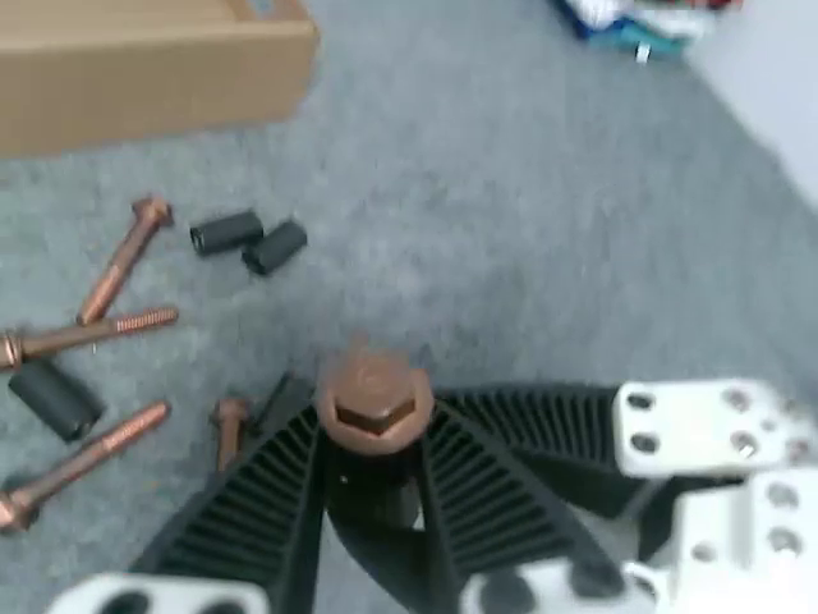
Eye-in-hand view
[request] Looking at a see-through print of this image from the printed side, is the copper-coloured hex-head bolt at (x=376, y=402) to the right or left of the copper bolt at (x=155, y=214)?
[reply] right
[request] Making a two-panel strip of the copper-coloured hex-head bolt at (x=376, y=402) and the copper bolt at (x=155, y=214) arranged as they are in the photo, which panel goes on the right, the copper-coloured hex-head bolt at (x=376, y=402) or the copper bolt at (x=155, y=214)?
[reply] the copper-coloured hex-head bolt
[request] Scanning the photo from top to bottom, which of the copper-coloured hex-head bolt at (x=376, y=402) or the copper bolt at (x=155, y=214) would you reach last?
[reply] the copper-coloured hex-head bolt
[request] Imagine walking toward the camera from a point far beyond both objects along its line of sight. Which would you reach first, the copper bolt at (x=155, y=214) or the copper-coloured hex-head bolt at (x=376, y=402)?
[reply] the copper bolt
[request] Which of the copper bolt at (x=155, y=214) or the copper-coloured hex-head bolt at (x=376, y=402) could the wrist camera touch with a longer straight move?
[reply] the copper bolt
